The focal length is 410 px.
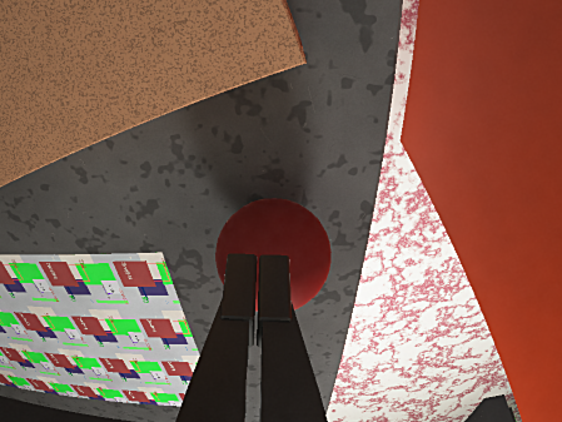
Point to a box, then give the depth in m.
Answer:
[54, 20], 0.123 m

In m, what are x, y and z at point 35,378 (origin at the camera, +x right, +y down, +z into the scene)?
(-0.252, 0.179, 0.355)

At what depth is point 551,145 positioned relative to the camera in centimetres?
38.5

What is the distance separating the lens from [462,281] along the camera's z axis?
1.271 meters

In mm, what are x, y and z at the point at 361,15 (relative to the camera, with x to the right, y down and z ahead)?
(35, -82, 159)

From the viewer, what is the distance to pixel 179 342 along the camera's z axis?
298 millimetres

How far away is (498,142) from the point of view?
50.2 cm

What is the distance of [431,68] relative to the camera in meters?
0.727

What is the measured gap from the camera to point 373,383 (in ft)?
5.464

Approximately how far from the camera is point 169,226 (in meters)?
0.227

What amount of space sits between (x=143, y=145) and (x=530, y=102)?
17.23 inches

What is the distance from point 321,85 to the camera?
179 mm

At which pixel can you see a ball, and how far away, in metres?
[279, 237], 0.177 metres
